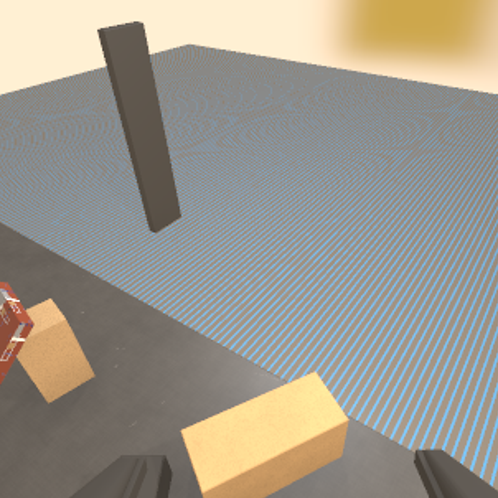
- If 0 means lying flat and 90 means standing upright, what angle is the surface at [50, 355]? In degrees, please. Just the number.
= 90
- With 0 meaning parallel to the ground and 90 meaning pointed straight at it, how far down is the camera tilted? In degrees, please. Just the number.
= 37
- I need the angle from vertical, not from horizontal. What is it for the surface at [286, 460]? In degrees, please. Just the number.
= 1
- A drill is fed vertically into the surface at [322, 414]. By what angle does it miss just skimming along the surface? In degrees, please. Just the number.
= 90
